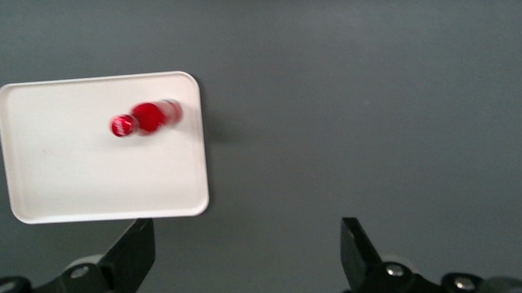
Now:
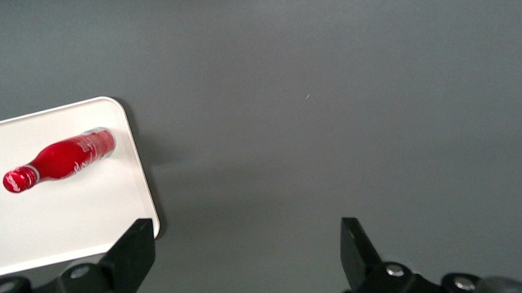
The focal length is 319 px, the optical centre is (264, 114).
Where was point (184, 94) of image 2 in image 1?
[255, 82]
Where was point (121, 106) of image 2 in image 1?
[196, 83]
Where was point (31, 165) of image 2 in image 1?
[132, 115]
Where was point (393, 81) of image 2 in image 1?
[445, 102]
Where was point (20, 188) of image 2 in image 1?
[123, 133]
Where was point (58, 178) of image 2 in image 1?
[148, 132]
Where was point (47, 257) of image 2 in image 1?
[96, 213]
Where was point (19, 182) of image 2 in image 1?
[124, 127]
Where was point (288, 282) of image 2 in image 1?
[317, 276]
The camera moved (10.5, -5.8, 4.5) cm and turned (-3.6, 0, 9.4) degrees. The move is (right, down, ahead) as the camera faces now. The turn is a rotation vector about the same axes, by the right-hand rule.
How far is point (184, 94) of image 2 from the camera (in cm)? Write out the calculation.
Same point in image 1: (255, 82)
Lens distortion: small
Without the rotation = (255, 82) rotated by (3.6, 0, -9.4) degrees = (248, 64)
Shift in x = 248 - 184 = 64 px
Pixels from centre = 248 - 264 = -16 px
Depth = (focal length · move right - pixels from centre · move ahead) / shift = (319 · 10.5 - (-16) · 4.5) / 64 = (3349.5 - (-72)) / 64 = 3421.5 / 64 = 53.5 cm
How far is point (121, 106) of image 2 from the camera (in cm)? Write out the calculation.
Same point in image 1: (196, 83)
Lens distortion: small
Without the rotation = (196, 83) rotated by (3.6, 0, -9.4) degrees = (190, 74)
Shift in x = 190 - 121 = 69 px
Pixels from centre = 190 - 264 = -74 px
Depth = (focal length · move right - pixels from centre · move ahead) / shift = (319 · 10.5 - (-74) · 4.5) / 69 = (3349.5 - (-333)) / 69 = 3682.5 / 69 = 53.4 cm
